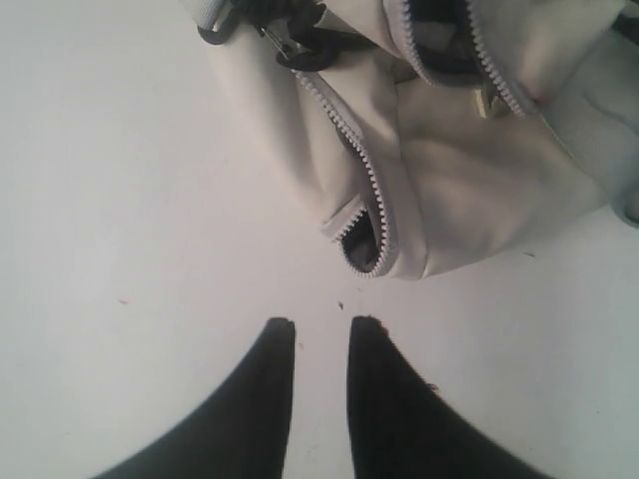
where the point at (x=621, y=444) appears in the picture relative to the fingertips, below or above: below
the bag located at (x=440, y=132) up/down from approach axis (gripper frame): up: 2.2 centimeters
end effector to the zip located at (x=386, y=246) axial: 11.0 centimeters
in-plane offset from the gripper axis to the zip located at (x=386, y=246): right: 3.1 centimeters, then down: 2.2 centimeters
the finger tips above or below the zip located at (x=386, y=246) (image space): below
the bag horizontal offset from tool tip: right: 6.4 centimeters
